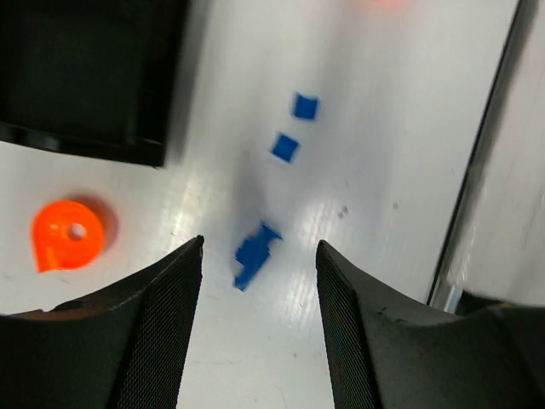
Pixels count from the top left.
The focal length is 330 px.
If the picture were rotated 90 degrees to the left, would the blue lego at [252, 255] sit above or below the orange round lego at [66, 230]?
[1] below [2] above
2
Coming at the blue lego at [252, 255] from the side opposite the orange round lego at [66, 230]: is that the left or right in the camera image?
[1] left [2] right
2
